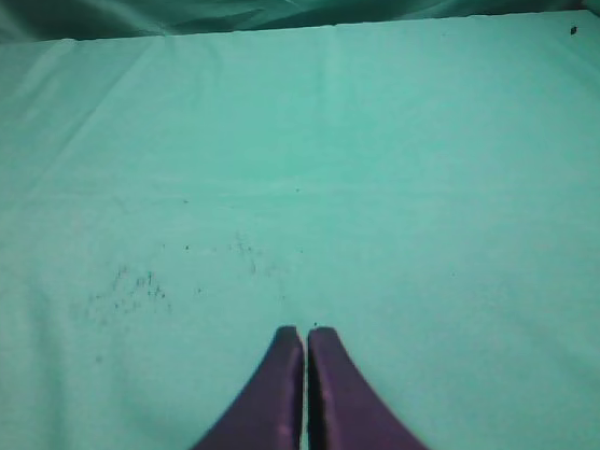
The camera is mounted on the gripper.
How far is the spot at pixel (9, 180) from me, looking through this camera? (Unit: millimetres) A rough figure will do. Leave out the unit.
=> 457
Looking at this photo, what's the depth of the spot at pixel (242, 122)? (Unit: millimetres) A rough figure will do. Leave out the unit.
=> 489
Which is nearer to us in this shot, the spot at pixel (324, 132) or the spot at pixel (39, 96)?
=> spot at pixel (324, 132)
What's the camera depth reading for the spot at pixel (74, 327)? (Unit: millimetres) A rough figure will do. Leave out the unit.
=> 321
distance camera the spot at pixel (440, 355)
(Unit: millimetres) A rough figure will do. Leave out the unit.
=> 276
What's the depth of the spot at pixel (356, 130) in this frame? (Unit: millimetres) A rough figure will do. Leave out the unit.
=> 454
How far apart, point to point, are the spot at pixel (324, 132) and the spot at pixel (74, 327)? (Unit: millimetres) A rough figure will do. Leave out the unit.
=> 252
